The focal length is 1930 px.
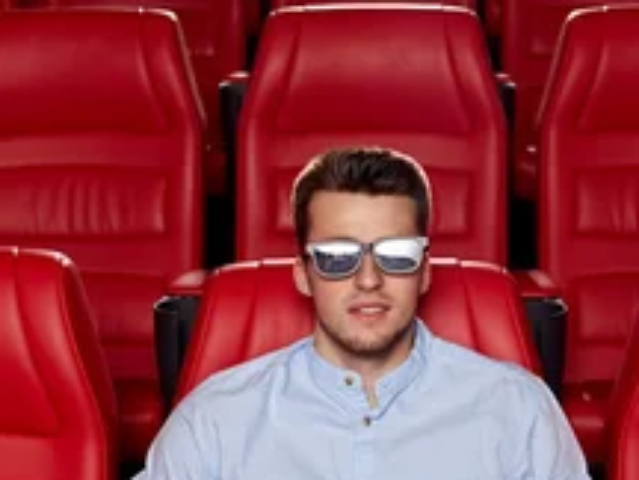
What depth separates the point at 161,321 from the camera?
2.46 metres

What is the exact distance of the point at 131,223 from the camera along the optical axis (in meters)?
3.03

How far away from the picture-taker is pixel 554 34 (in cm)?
399

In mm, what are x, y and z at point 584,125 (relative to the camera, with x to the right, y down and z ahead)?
(414, -178, 3013)

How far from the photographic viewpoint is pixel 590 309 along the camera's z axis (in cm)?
296

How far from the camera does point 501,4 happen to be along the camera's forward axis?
4086mm

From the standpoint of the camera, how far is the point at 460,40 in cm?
307

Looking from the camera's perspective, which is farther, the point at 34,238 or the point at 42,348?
the point at 34,238

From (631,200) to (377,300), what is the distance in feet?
4.20

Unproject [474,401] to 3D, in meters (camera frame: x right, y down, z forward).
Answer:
(0.15, 0.16, 1.86)

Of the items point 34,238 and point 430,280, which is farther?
point 34,238

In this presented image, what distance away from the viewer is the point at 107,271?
9.89 feet

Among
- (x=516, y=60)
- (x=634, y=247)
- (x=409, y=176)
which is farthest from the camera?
(x=516, y=60)

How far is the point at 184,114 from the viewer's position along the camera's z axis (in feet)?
9.95

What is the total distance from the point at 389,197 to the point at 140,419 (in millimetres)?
801

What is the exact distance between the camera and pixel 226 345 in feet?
6.42

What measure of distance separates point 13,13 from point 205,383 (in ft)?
4.47

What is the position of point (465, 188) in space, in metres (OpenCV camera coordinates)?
(0.23, -0.08, 3.06)

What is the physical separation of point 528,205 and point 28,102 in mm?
1139

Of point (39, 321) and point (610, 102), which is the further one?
point (610, 102)

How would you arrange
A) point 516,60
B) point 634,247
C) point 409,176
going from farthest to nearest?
1. point 516,60
2. point 634,247
3. point 409,176

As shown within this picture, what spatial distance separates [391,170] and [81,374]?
38cm

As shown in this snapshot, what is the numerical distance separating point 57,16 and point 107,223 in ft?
1.11
